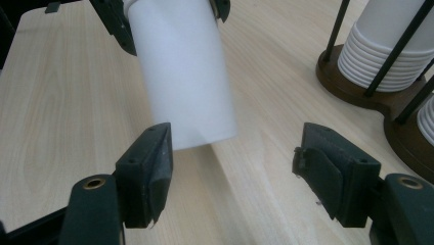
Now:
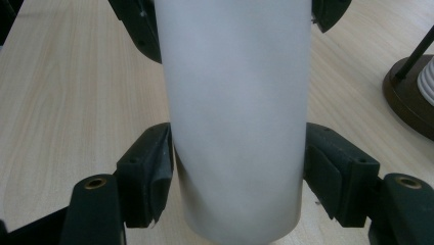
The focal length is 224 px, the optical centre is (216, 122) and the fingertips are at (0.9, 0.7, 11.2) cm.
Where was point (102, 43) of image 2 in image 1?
[92, 53]
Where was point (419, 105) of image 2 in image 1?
[339, 80]
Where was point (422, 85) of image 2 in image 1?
[339, 65]
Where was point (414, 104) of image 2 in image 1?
[336, 80]
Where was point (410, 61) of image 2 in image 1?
[329, 48]
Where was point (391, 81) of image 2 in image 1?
[319, 64]
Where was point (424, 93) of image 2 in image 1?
[341, 70]
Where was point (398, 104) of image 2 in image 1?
[326, 81]
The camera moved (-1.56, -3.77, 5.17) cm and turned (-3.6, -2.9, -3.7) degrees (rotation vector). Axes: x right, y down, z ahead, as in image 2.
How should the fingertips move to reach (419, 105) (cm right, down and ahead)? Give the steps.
Same point in image 1: (339, 80)
Lens distortion: small
Without the rotation = (339, 80) rotated by (3.6, 2.9, 3.7) degrees = (359, 73)
Disparity in x = 359 - 419 = -60 px
Pixels from centre = 359 - 216 = 143 px
Depth = (focal length × move right - pixels from centre × move ahead) / disparity = (224 × (-1.56) - 143 × 5.17) / (-60) = (-349.44 - 739.31) / (-60) = -1088.75 / (-60) = 18.1 cm
Right of the camera ≈ 16.6 cm
Down from the camera ≈ -1.4 cm
Offset = (right, down, depth) - fingertips = (16.6, -1.4, 18.1) - (0.9, 0.7, 11.2) = (15.7, -2.1, 6.9) cm
Would the fingertips close on that exact spot? no
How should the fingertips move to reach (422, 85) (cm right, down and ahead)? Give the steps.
Same point in image 1: (339, 65)
Lens distortion: small
Without the rotation = (339, 65) rotated by (3.6, 2.9, 3.7) degrees = (361, 57)
Disparity in x = 361 - 422 = -61 px
Pixels from centre = 361 - 216 = 145 px
Depth = (focal length × move right - pixels from centre × move ahead) / disparity = (224 × (-1.56) - 145 × 5.17) / (-61) = (-349.44 - 749.65) / (-61) = -1099.09 / (-61) = 18.0 cm
Right of the camera ≈ 16.7 cm
Down from the camera ≈ -3.1 cm
Offset = (right, down, depth) - fingertips = (16.7, -3.1, 18.0) - (0.9, 0.7, 11.2) = (15.8, -3.8, 6.8) cm
Would the fingertips close on that exact spot? no
